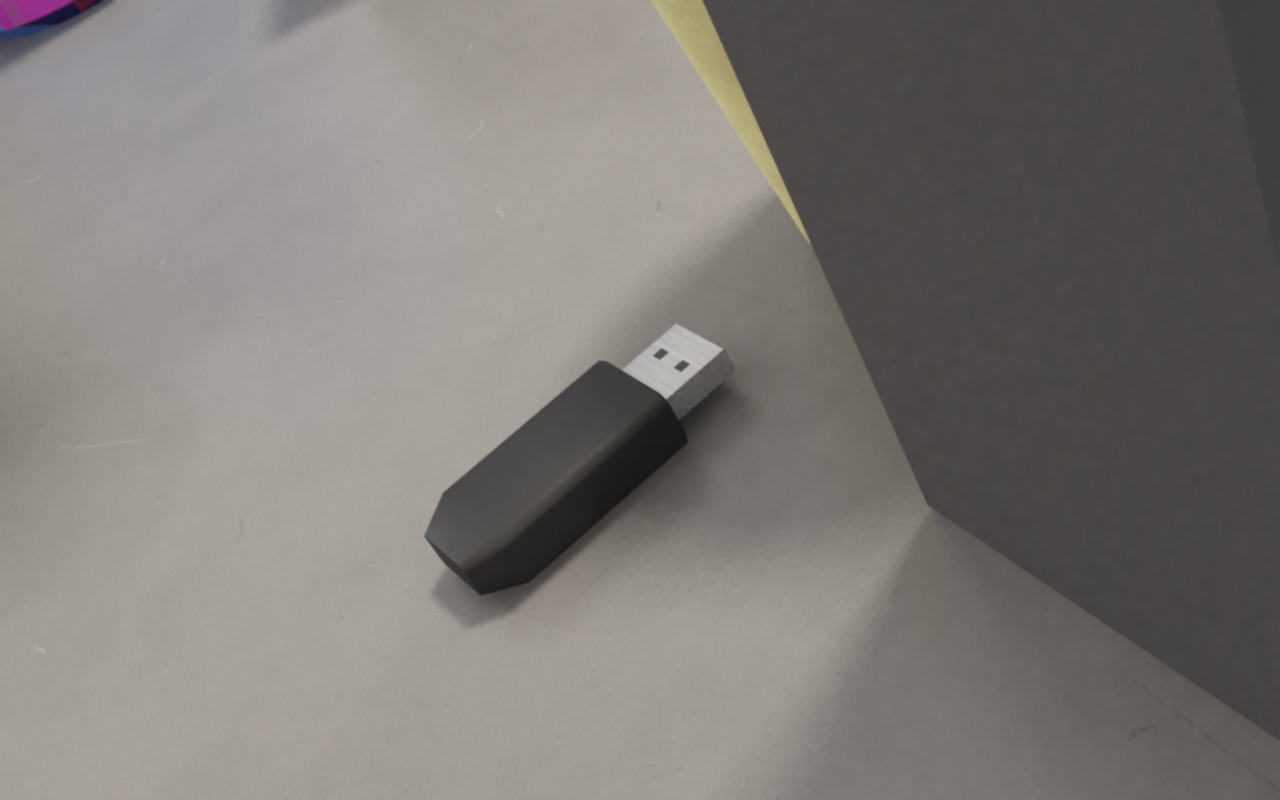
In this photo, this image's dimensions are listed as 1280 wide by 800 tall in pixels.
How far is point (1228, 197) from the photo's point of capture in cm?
11.3

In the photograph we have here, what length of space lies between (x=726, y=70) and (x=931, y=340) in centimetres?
6.7

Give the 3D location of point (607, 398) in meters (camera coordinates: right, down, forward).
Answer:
(-0.005, 0.000, 0.234)

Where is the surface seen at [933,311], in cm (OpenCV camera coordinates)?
(2.9, -0.9, 16.6)

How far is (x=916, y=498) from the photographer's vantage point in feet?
0.690

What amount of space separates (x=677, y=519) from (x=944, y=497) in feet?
0.132

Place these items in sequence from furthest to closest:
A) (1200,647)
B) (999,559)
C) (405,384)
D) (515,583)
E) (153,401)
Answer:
(153,401)
(405,384)
(515,583)
(999,559)
(1200,647)

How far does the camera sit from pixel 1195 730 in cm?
17.1

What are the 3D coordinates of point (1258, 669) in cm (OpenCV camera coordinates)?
(5.8, 2.5, 15.9)

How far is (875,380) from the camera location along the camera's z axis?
0.635 ft

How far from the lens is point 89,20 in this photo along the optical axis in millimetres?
475

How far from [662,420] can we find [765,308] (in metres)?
0.031

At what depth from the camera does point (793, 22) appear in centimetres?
15.0

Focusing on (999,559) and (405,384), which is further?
(405,384)

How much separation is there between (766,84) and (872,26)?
26 mm

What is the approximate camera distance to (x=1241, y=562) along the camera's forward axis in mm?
147

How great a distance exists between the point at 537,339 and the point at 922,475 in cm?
8.7

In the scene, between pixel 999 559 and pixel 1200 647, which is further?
pixel 999 559

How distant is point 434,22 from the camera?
0.376 metres

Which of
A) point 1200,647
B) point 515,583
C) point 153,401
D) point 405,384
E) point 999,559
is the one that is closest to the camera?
point 1200,647

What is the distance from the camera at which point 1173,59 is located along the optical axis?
10.8 centimetres

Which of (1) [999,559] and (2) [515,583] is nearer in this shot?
(1) [999,559]
